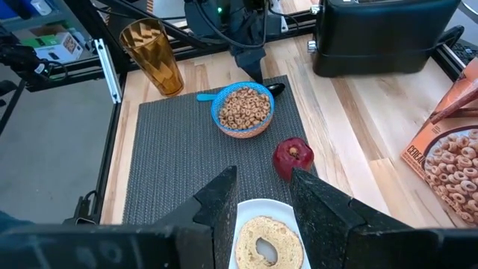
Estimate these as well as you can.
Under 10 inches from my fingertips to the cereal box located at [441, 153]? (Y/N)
N.
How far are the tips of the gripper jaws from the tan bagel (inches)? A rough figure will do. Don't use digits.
Twelve inches.
